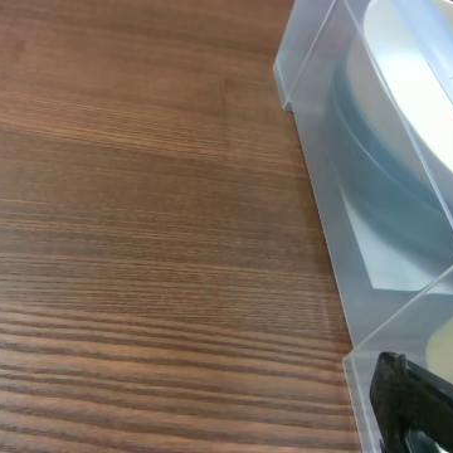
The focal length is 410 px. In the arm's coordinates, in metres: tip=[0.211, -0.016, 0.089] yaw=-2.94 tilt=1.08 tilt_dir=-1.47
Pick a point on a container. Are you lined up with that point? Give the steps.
Container: pixel (447, 301)
Where the gripper would land if lowered vertically: (129, 436)
Offset right in the picture ≈ 0.170 m
Offset up in the picture ≈ 0.070 m
Picture right, in the arm's axes = (cos(yaw), sin(yaw)) = (cos(-2.94), sin(-2.94)) = (-0.980, -0.200)
Picture up, in the arm's axes = (-sin(yaw), cos(yaw)) = (0.200, -0.980)
Move = offset right × picture right + offset up × picture up = 0.170 × (-0.980, -0.200) + 0.070 × (0.200, -0.980) = (-0.153, -0.103) m
Goal = tip + move = (0.211, -0.016) + (-0.153, -0.103) = (0.058, -0.119) m
Distance to move = √((-0.153)² + (-0.103)²) = 0.184 m
Lined up (within 0.02 m)? 0.184 ≥ 0.02, so no
